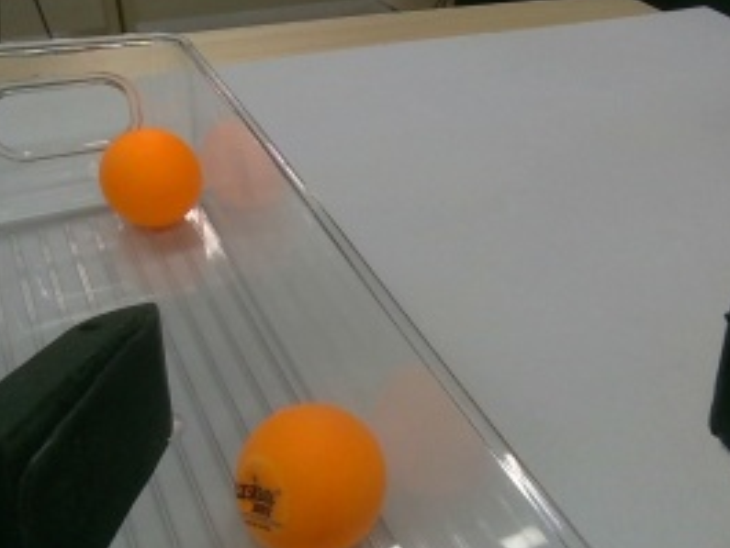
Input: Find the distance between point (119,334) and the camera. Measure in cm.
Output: Roughly 7.4 centimeters
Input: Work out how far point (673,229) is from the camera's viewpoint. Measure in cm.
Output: Roughly 31.3 centimeters
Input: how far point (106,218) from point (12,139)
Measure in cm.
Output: Roughly 7.9 centimeters
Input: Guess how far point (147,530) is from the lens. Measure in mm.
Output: Roughly 170 millimeters
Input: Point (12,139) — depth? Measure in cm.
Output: Roughly 29.4 centimeters
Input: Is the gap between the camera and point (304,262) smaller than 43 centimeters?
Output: Yep
